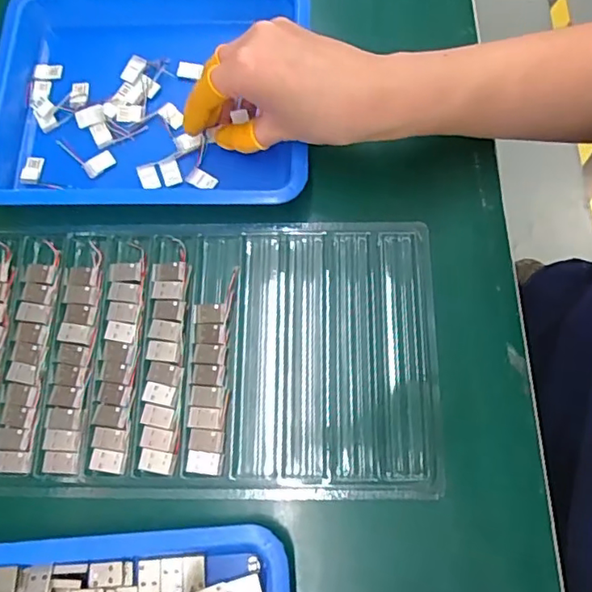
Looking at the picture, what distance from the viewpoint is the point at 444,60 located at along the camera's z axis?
0.31 meters

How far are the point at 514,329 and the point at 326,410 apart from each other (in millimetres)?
124

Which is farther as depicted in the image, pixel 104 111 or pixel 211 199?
pixel 104 111

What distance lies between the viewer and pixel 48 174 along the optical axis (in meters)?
0.38

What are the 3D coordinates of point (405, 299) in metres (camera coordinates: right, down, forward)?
(0.069, 0.002, 0.350)

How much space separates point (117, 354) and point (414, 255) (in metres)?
0.19

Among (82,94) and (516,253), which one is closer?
(82,94)

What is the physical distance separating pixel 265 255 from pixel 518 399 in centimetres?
17.6

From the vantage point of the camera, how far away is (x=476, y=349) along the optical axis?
338mm

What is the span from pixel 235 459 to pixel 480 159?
248 millimetres

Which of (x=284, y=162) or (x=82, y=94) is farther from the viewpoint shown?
(x=82, y=94)

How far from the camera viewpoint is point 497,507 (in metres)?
0.31

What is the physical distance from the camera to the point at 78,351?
0.34 metres

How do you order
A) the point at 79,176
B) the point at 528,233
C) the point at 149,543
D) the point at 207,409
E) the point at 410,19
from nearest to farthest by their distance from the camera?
the point at 149,543 → the point at 207,409 → the point at 79,176 → the point at 410,19 → the point at 528,233

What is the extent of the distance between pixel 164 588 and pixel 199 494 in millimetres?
49

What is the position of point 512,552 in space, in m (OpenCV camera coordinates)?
(0.117, 0.138, 0.305)

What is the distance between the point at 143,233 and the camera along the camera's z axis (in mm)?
365

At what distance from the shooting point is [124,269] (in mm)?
354

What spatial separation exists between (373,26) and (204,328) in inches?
10.64

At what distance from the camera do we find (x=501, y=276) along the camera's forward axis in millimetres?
347

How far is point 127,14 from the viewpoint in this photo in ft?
1.33

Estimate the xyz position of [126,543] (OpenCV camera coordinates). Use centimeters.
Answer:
(-8.9, 12.9, 29.7)

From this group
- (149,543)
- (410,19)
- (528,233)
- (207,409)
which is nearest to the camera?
(149,543)
